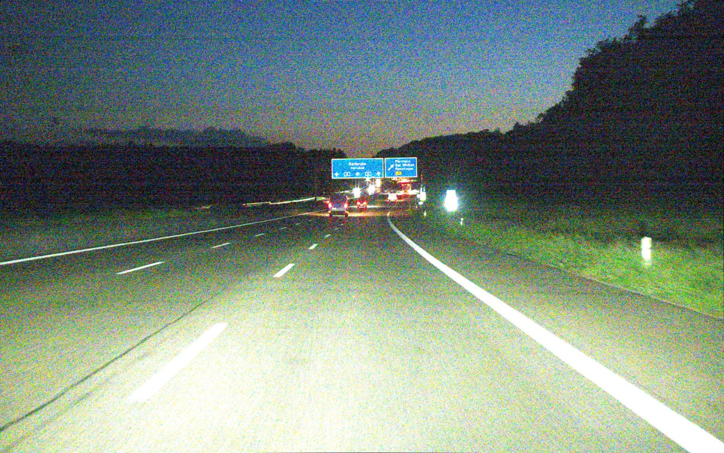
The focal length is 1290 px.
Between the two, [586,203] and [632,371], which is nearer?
[632,371]

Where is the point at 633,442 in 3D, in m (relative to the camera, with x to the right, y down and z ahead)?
(1.84, 1.47, 8.70)

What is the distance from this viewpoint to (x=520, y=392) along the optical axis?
36.5 ft

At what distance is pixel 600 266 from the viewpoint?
30.3 metres

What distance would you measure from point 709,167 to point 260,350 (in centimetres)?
3418

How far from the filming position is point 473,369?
1259 centimetres

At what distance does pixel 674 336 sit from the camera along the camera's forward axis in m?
16.3

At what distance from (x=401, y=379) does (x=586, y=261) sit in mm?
24017

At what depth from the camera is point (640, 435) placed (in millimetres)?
9044

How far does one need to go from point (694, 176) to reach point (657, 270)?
2096 cm

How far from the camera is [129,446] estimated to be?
8409mm

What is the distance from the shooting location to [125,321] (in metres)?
17.4

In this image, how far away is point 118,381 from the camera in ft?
37.6

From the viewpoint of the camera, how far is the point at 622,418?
386 inches

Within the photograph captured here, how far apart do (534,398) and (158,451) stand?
12.2 ft

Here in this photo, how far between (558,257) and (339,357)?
25.6 m

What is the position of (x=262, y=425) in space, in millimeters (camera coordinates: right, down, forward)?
(-697, 1442, 9237)

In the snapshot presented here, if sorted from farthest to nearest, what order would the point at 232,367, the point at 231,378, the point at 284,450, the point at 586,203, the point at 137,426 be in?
1. the point at 586,203
2. the point at 232,367
3. the point at 231,378
4. the point at 137,426
5. the point at 284,450

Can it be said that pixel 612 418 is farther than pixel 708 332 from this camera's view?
No

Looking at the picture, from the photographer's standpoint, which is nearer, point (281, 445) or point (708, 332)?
point (281, 445)

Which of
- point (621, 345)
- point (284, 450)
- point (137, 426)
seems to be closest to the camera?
point (284, 450)

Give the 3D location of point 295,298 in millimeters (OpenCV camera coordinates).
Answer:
(-1120, 1307, 22364)

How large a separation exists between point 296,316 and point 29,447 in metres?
10.2
